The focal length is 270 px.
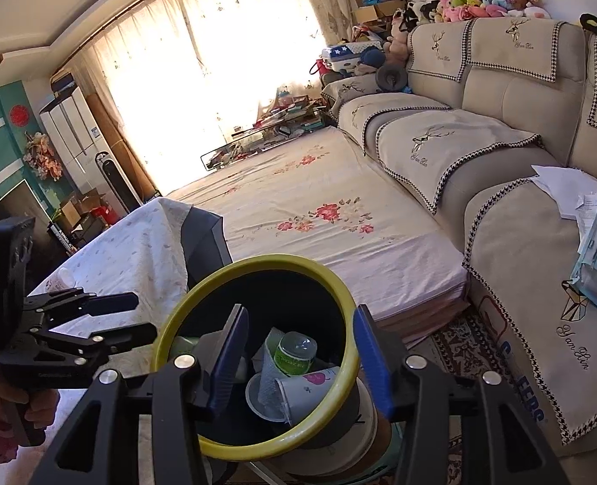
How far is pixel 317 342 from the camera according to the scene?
347mm

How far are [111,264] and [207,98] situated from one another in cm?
257.0

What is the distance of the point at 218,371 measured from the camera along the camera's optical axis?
7.4 centimetres

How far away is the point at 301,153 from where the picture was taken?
6.382 ft

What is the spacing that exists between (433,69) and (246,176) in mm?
1559

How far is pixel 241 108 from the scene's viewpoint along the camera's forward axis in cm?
247.2

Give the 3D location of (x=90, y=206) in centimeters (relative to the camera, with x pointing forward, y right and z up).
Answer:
(191.1, -195.4, 34.4)

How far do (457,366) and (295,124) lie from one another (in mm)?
2300

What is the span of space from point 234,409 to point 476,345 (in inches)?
30.93

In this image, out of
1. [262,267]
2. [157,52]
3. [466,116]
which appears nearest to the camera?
[262,267]

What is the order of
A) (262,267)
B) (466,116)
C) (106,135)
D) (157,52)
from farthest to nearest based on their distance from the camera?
(106,135), (157,52), (466,116), (262,267)

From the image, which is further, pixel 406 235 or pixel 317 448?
pixel 406 235

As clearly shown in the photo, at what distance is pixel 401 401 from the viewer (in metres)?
0.061

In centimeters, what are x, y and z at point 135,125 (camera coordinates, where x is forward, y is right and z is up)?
(231.3, -180.4, 129.5)

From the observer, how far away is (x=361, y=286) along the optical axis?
834 mm

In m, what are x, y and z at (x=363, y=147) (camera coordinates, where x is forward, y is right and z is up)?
(1.412, 0.367, 0.544)

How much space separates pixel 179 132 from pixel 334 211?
2.204 meters

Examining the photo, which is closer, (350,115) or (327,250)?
(327,250)

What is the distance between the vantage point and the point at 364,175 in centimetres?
137.2

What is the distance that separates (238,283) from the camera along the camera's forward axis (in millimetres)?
331

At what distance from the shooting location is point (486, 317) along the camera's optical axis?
64.4cm

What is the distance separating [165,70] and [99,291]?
2.745 m

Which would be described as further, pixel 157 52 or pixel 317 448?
pixel 157 52
